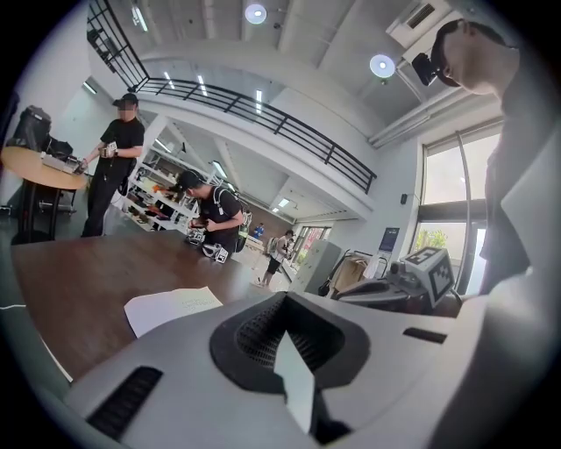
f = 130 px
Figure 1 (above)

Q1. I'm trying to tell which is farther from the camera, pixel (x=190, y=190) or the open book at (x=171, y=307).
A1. Pixel (x=190, y=190).

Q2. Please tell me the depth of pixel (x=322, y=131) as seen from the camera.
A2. 2.73 m.

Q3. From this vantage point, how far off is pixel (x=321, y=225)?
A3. 4.91 m.

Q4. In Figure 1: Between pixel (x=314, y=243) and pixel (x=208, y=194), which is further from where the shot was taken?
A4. Pixel (x=314, y=243).

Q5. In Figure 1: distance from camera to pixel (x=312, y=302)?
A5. 0.08 m.

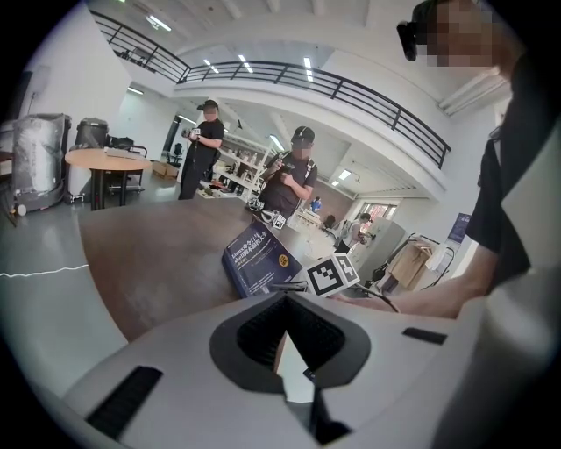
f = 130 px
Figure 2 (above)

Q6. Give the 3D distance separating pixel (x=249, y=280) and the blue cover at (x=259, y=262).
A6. 0.06 m.

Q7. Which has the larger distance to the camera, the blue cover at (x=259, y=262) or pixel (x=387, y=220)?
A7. Pixel (x=387, y=220).

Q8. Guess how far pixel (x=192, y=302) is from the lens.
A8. 0.27 m.

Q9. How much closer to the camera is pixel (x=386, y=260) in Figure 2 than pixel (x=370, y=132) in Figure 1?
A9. 0.44 m.

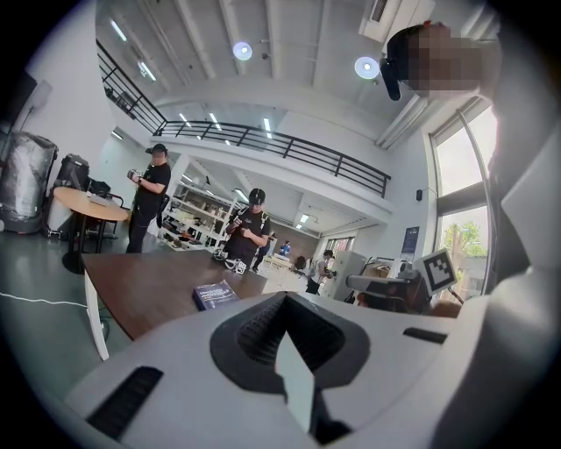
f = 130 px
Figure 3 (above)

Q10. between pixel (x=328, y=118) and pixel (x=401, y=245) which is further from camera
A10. Pixel (x=328, y=118).

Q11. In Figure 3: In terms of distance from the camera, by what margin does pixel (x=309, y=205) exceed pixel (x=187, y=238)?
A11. 1.40 m.

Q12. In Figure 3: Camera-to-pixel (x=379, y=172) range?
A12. 2.77 m.

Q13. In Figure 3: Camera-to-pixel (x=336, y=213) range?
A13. 4.00 m.

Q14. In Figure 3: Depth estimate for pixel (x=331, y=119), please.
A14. 2.99 m.

